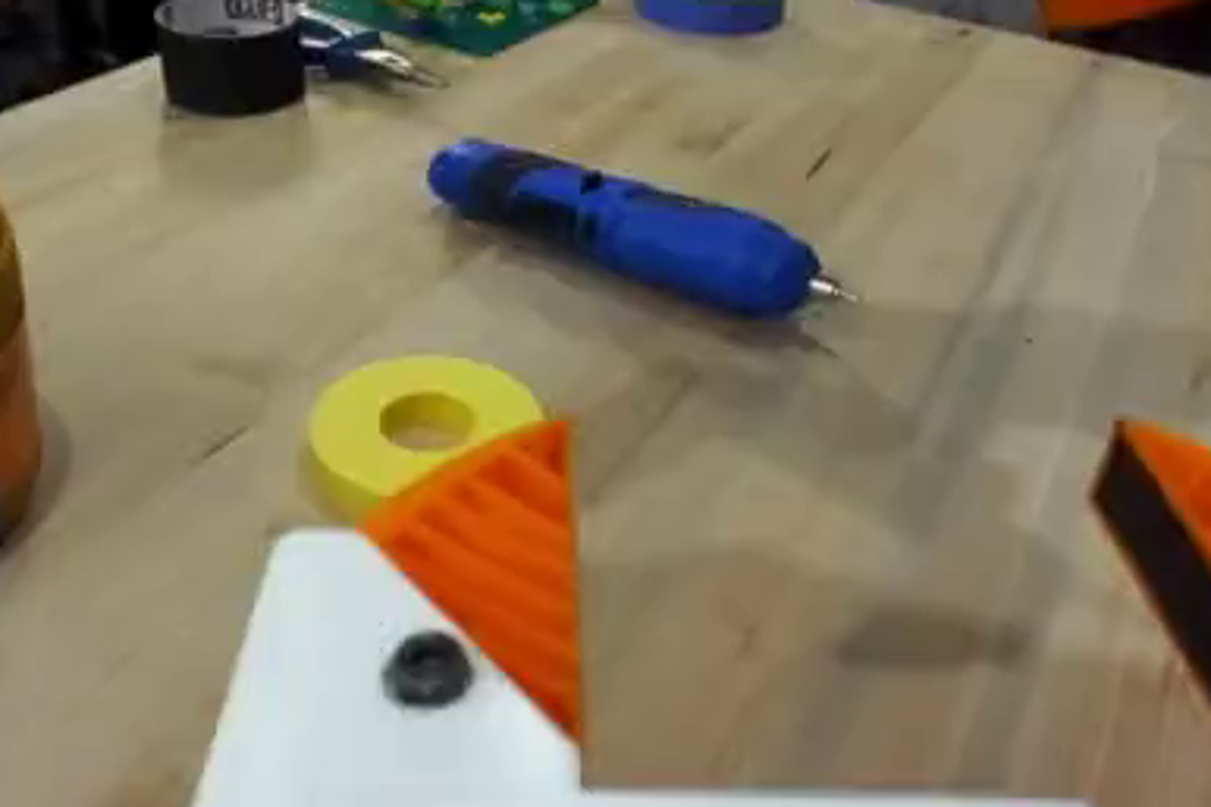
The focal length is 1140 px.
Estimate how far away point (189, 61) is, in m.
0.670
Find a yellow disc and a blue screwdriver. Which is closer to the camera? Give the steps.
Yellow disc: pixel (409, 412), depth ≈ 44.9 cm
Blue screwdriver: pixel (716, 255), depth ≈ 51.6 cm
Compare the depths: 44.9 < 51.6
Closer to the camera: yellow disc
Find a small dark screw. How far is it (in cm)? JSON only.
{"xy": [431, 676], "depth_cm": 12.6}
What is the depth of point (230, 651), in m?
0.357
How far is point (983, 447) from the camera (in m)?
0.467
